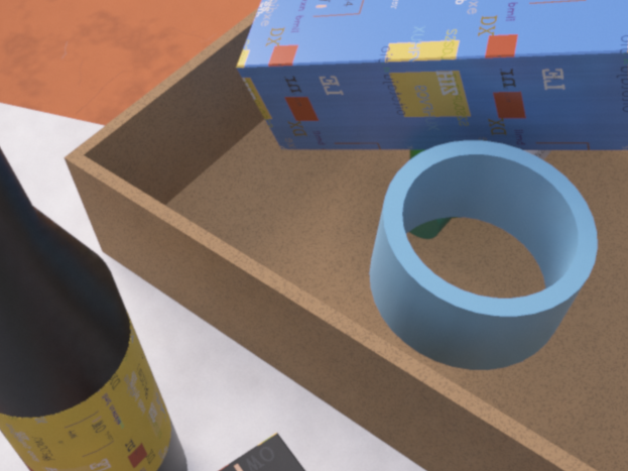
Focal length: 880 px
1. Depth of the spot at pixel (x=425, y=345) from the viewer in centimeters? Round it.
38
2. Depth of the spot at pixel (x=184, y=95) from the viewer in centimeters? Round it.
48
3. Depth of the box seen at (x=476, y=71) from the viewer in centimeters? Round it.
38
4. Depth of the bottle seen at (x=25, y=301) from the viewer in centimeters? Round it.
27
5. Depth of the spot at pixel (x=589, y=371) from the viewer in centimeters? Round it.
42
